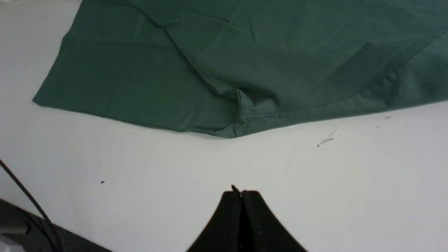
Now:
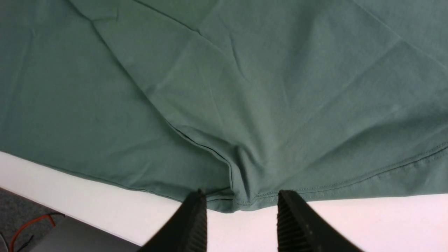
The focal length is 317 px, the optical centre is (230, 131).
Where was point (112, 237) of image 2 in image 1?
out of view
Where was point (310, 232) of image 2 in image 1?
on the gripper
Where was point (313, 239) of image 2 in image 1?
on the gripper
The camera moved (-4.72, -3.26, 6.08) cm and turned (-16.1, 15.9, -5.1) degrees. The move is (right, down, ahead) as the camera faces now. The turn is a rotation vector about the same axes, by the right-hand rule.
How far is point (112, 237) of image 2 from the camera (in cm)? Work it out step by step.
Same point in image 1: out of view, so can't triangulate
Depth ~ 30.4 cm
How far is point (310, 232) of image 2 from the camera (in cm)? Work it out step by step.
Same point in image 1: it moves with the camera, so can't triangulate
Depth ~ 8.4 cm
